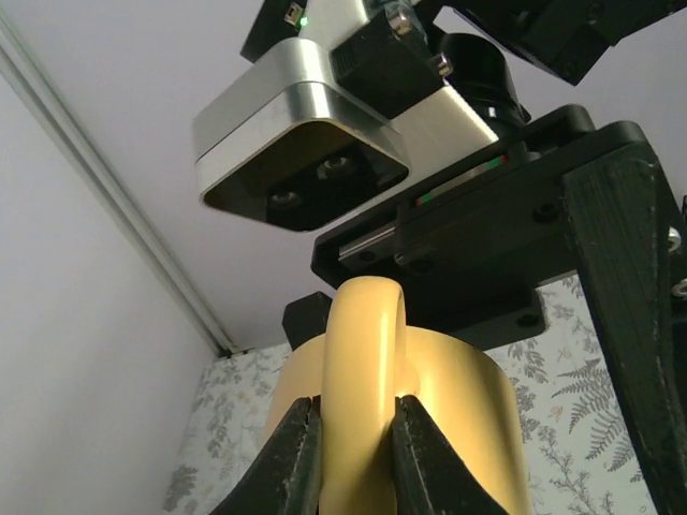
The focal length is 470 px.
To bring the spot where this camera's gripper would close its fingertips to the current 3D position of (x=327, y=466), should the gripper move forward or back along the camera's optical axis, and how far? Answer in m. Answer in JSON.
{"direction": "back", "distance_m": 0.031}

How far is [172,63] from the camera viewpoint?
0.54 m

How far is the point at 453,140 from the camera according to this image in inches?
5.21

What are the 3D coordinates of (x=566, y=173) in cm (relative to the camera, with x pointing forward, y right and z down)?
(11.3, 5.4, -2.1)

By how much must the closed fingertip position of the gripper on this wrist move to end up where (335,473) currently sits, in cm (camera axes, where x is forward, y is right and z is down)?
(-3.3, -0.4, -0.5)

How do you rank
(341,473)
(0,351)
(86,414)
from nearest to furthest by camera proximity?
(341,473)
(0,351)
(86,414)

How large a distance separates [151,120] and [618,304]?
0.59m

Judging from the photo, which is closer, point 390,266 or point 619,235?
point 619,235

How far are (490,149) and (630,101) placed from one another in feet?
1.84

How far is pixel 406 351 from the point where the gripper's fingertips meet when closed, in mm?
21

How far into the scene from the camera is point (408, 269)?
152 mm

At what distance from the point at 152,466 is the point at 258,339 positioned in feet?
0.88

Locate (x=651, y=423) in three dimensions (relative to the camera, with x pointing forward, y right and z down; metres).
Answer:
(0.088, 0.059, 0.032)

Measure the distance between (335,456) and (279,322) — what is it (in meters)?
0.71

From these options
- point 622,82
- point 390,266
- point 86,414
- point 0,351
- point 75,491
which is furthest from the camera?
point 622,82

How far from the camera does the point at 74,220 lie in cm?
54.6

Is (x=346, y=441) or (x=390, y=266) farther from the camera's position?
(x=390, y=266)

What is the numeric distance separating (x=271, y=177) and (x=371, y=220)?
0.181ft

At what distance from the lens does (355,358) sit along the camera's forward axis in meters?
0.09

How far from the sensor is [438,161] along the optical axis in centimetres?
13.9

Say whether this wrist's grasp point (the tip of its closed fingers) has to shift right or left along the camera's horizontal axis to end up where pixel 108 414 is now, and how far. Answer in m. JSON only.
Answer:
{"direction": "left", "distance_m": 0.264}

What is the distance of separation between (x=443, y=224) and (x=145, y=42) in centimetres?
52.0

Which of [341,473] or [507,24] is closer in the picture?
[341,473]

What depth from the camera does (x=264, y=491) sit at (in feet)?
0.19

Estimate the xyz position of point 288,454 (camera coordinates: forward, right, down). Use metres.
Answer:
(0.067, -0.008, 0.028)

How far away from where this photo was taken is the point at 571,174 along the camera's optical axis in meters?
0.11

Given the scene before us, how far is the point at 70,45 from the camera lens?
0.52 metres
